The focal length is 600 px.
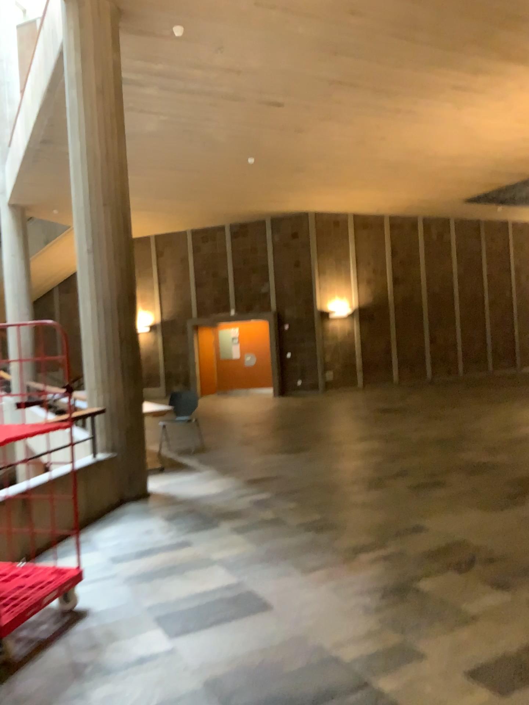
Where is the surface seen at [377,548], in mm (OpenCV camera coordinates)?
(758, 1340, 4035)

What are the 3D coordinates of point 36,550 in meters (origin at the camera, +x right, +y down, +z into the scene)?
(-1.56, 1.36, 4.03)

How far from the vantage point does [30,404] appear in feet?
11.5

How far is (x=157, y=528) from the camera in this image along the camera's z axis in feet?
15.3

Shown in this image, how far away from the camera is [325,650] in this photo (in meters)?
2.76

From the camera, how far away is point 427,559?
3.78m

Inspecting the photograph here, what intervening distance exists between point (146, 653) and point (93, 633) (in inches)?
15.4

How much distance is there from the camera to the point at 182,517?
4930 millimetres

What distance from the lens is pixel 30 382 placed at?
3.54m

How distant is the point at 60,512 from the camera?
3.49 meters

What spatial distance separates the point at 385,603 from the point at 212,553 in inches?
53.6

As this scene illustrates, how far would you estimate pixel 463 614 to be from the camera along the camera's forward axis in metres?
3.03

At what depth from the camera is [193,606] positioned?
10.8ft

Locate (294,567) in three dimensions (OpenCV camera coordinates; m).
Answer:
(0.19, 1.38, 3.78)
